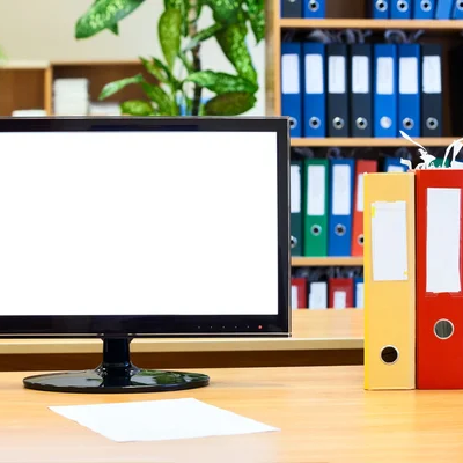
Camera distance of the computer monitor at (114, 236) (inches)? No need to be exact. 90 in.
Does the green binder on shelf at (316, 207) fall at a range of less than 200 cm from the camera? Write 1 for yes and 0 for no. 0
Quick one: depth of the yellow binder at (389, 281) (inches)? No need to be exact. 89 in.
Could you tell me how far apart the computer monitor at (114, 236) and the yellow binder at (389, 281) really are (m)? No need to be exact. 0.42 m.
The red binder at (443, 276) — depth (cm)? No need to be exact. 228 cm.
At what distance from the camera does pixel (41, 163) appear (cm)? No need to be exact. 230 cm.
